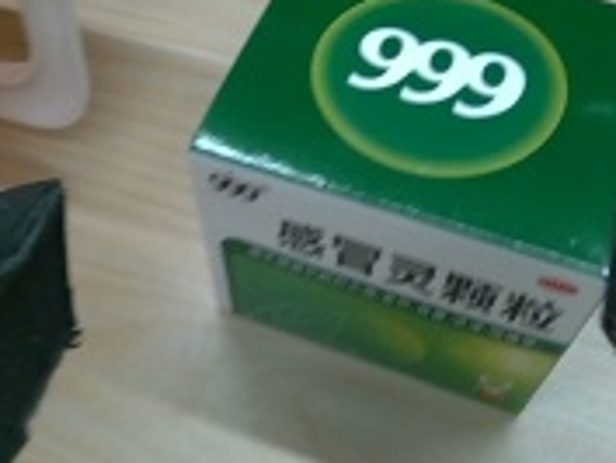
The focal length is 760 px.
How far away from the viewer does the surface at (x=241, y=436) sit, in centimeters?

20 centimeters

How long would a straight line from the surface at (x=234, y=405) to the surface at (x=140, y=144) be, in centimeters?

9 centimeters

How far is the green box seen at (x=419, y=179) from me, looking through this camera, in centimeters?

15 centimeters

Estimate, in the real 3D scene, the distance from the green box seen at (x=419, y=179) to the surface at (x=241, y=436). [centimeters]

9 centimeters

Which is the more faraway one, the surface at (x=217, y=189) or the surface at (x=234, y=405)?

The surface at (x=234, y=405)

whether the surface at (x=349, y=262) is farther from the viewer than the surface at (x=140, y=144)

No

